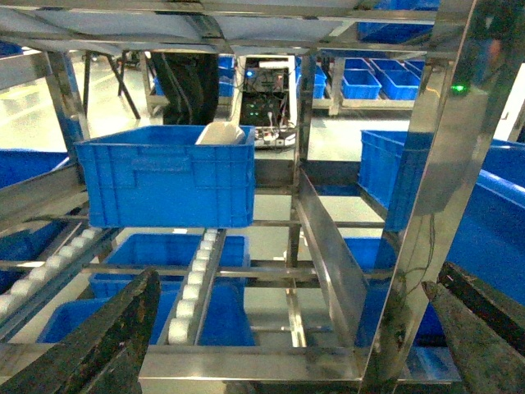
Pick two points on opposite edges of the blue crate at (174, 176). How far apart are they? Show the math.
Actual size ~ 30.6 cm
Endpoints: (85, 176), (253, 176)
Size in the image = 253 - 85 = 168 px
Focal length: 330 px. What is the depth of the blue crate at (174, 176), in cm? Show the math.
Depth = focal length * actual size / size in the image = 330 * 30.6 / 168 = 60.1 cm
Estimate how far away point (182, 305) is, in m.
0.44
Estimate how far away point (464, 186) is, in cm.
22.4
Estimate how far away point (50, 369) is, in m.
0.06
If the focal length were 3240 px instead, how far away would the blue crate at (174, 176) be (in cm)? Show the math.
Depth = focal length * actual size / size in the image = 3240 * 30.6 / 168 = 590.1 cm
